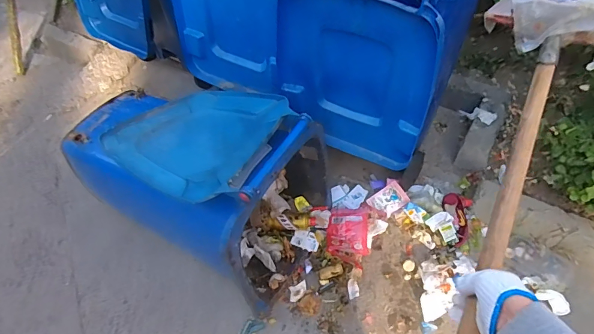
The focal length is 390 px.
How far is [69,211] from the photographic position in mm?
1817

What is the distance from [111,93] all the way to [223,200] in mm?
1710

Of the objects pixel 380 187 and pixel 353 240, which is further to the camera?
pixel 380 187

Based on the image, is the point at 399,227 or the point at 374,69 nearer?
the point at 374,69

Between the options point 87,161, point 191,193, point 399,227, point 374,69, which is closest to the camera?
point 191,193

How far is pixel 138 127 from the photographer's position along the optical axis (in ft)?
4.580

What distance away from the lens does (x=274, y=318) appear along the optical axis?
148.6cm

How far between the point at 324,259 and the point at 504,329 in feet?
3.906

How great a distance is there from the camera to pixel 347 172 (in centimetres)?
190.6

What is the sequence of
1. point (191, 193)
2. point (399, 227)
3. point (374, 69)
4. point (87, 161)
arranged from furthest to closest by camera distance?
point (399, 227) → point (87, 161) → point (374, 69) → point (191, 193)

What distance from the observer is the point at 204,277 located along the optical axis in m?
1.591

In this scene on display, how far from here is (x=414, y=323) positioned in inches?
57.78

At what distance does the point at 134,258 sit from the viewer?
1.666m

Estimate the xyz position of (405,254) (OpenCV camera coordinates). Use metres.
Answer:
(0.457, 0.369, 1.651)

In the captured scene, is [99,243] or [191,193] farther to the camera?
[99,243]

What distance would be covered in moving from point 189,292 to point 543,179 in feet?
5.254

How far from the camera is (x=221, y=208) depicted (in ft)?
3.751

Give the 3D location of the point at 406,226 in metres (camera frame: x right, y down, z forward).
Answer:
(0.480, 0.260, 1.715)

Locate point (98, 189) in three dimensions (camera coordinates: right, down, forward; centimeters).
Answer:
(-81.6, 9.4, 161.0)

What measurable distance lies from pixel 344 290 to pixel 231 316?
17.66 inches

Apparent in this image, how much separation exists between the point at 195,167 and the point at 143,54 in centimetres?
108.1

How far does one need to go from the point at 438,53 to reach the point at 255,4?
756 mm

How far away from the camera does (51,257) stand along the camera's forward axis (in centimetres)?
170.0
